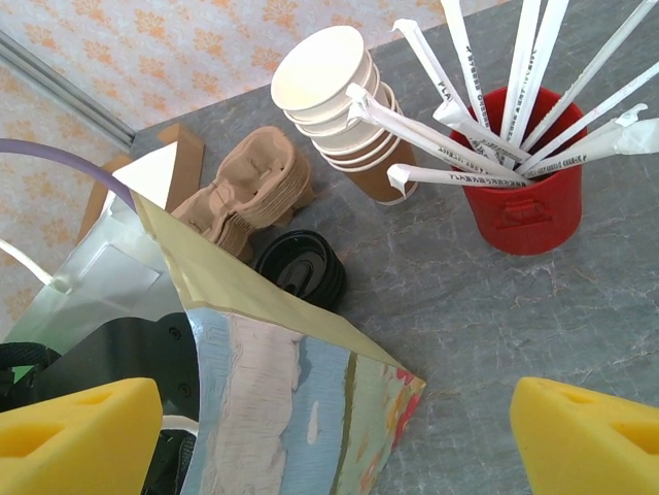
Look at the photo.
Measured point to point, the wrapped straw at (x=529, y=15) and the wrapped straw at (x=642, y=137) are 154 mm apart.
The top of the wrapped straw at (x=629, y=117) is 192 mm above the table.
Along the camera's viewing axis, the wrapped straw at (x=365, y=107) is 264 mm out.
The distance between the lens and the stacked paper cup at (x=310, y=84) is 333 mm.
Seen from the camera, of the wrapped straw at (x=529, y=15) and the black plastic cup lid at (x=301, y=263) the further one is the black plastic cup lid.
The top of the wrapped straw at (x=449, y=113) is 206 mm above the table.
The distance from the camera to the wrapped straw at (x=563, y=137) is 282 mm.
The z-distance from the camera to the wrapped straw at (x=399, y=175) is 245 mm.
